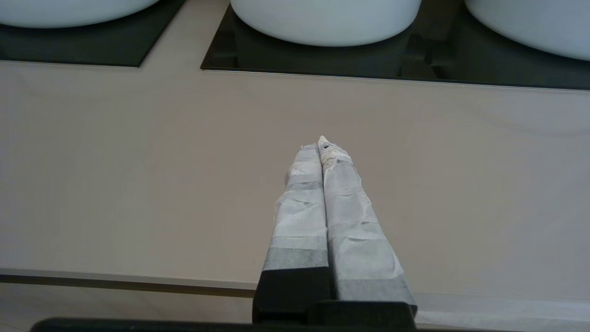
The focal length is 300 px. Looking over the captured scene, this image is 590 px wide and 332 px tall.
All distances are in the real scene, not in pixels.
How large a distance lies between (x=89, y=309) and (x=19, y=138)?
0.216 meters

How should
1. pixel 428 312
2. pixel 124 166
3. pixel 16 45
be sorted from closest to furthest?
pixel 428 312 < pixel 124 166 < pixel 16 45

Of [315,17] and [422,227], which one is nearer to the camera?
[422,227]

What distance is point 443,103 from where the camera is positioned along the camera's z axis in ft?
1.131

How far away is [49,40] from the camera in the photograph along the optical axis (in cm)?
41.6

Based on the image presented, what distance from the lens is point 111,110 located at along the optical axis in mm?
335

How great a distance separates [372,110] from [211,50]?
0.233 metres

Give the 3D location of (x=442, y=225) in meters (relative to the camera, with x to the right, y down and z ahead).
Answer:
(0.124, 0.050, 0.251)

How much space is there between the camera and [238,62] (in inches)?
15.19

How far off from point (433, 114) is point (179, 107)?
288 millimetres

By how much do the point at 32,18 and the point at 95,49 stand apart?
109mm

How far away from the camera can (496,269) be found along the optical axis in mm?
228

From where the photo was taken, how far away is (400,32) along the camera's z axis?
16.72 inches

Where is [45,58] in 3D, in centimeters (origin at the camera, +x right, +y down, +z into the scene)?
(-33.6, -14.5, 39.2)

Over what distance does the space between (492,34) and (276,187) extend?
0.411 m

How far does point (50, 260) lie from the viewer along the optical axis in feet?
0.753

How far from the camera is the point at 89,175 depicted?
27.9 cm

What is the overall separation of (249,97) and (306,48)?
0.122 meters

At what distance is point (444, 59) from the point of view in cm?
39.7

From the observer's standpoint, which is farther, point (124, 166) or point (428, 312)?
point (124, 166)

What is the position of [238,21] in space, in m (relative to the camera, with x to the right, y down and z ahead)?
(-0.089, -0.221, 0.448)

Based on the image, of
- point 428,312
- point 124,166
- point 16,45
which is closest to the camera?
point 428,312

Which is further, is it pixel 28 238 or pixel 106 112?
pixel 106 112
